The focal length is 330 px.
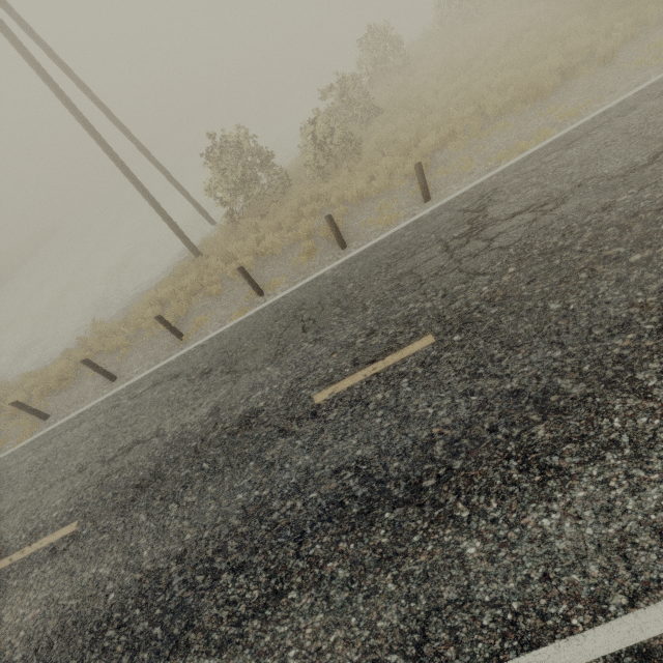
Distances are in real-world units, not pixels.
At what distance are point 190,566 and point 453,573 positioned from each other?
11.9ft

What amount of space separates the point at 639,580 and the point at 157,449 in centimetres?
717

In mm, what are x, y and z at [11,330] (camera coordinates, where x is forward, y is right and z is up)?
(20375, -19643, 32)

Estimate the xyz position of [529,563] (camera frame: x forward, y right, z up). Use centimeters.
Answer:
(327, 195, -228)

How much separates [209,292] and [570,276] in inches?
362

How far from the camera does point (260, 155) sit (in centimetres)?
1192

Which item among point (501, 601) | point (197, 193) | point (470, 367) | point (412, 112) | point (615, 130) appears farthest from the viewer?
point (197, 193)

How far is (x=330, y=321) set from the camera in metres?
6.77

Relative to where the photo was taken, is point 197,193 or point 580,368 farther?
point 197,193

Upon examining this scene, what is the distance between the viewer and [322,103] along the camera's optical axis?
22375 millimetres

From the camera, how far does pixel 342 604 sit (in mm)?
3705

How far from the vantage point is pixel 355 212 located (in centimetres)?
980

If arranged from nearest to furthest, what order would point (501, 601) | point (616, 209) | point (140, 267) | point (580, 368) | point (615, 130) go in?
point (501, 601) < point (580, 368) < point (616, 209) < point (615, 130) < point (140, 267)

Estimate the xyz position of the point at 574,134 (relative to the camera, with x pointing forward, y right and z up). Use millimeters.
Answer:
(7309, 5356, 4351)

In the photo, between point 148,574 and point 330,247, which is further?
point 330,247

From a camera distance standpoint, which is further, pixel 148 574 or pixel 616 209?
pixel 616 209

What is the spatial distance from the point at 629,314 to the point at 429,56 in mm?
17837

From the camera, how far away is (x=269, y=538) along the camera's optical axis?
4492mm

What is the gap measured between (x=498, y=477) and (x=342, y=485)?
1953mm

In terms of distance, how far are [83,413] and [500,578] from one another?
1015cm

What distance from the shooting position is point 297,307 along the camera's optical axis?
25.2 feet

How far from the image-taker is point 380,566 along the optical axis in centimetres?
377
